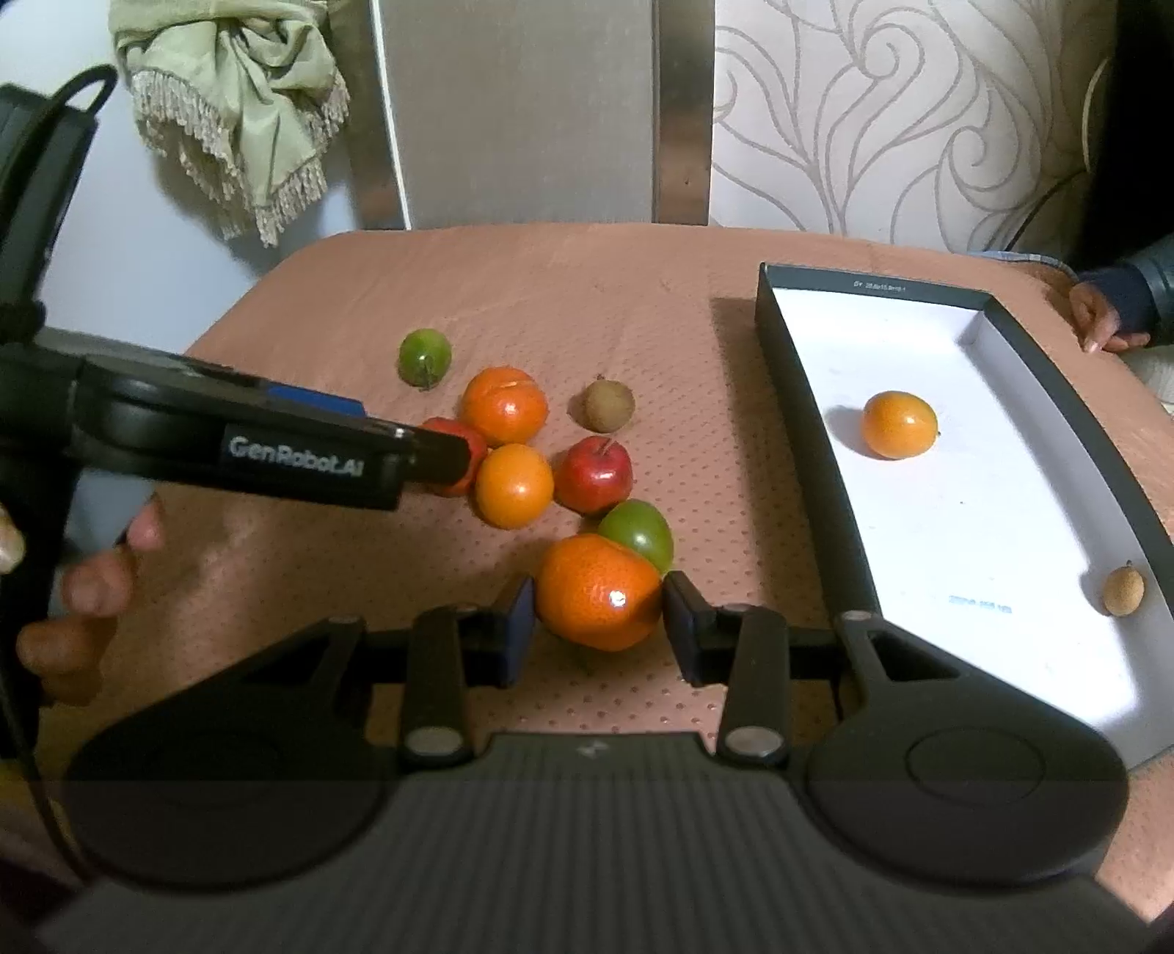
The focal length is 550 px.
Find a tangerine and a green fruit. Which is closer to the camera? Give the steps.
Tangerine: at (596, 594), depth ~ 13.1 cm
Green fruit: at (633, 525), depth ~ 19.1 cm
Depths: 13.1 < 19.1
Answer: tangerine
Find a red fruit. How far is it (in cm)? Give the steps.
Position in the image: (593, 478)
Opposite edges: (593, 436), (593, 514)
Size in the image = 514 - 436 = 78 px
Actual size ~ 3.0 cm
Depth = focal length * actual size / size in the image = 550 * 3.0 / 78 = 21.2 cm
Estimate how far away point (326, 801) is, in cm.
4.2
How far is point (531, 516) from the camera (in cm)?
20.9
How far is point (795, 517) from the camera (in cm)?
21.7
